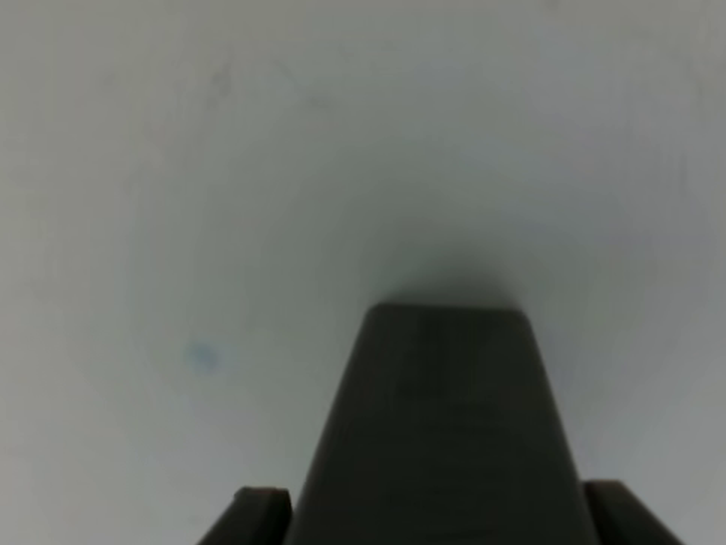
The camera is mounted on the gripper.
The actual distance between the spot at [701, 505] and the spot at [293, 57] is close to 12.0 cm.
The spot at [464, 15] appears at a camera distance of 16.4 cm.
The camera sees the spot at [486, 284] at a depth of 17.6 cm.
